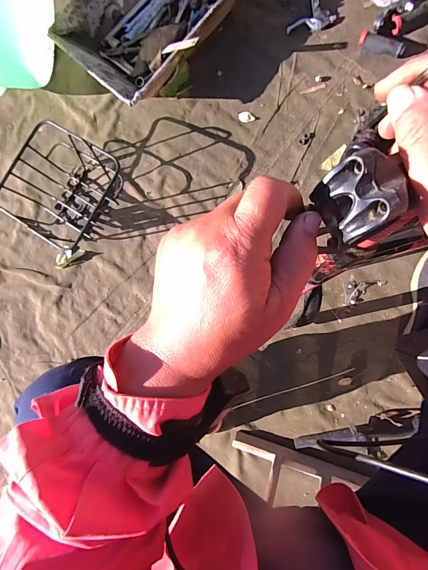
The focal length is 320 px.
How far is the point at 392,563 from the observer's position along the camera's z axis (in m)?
0.195

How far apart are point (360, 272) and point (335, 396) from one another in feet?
0.958

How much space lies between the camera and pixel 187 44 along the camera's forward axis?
74.0 cm

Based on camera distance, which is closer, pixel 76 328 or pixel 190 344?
pixel 190 344

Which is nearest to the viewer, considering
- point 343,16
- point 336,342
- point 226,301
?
point 226,301

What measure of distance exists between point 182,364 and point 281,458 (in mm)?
629

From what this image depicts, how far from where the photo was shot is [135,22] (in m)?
0.875

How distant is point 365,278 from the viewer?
0.729 metres

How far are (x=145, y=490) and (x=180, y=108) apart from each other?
0.876 meters

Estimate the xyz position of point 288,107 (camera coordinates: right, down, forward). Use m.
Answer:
(0.185, -0.434, 0.809)

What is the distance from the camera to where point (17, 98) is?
92.6 centimetres

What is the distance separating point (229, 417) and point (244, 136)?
2.270ft

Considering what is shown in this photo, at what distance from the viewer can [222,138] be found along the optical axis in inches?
32.59

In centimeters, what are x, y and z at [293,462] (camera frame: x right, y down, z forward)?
(17.8, 39.8, 69.0)

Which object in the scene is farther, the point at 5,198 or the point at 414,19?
the point at 5,198

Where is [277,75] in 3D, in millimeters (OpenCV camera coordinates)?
(160, -515, 819)

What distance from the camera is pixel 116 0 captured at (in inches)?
33.49

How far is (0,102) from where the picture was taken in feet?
3.064

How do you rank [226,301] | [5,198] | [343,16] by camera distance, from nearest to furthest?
1. [226,301]
2. [343,16]
3. [5,198]

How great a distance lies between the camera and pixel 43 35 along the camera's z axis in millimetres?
827

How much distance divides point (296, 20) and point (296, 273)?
892 millimetres

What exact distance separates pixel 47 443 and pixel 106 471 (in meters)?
0.039

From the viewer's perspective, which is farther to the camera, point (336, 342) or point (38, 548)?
point (336, 342)
